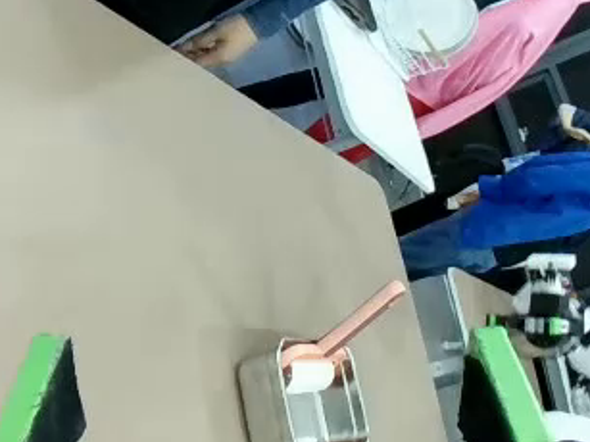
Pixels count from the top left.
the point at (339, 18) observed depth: 151 cm
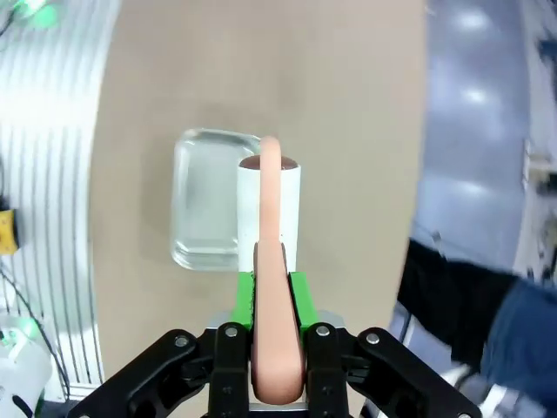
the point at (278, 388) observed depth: 9 cm
